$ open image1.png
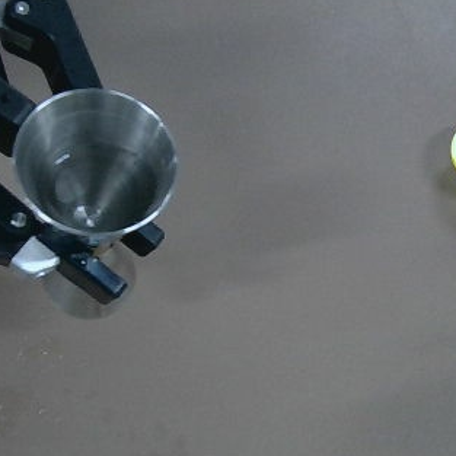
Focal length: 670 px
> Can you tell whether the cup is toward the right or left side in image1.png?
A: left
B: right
A: left
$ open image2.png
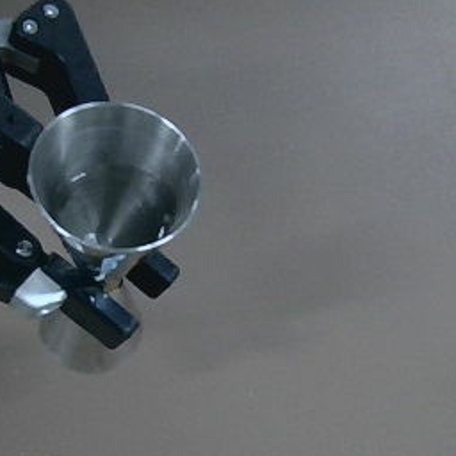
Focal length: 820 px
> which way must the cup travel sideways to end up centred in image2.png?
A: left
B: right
B: right
